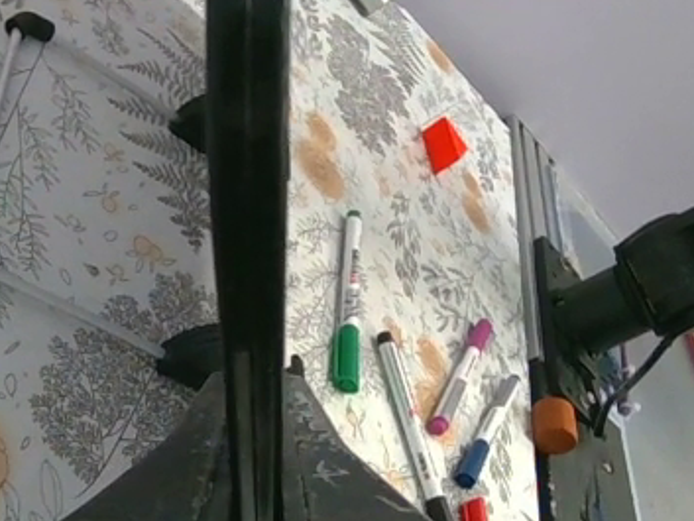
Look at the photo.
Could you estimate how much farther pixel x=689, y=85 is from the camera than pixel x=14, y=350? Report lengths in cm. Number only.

64.9

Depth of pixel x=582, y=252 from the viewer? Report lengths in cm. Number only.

91.5

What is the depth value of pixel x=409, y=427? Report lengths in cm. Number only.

47.6

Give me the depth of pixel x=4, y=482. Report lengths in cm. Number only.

27.1

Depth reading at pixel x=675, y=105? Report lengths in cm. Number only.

96.4

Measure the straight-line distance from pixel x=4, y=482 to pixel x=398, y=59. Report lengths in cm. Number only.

58.6

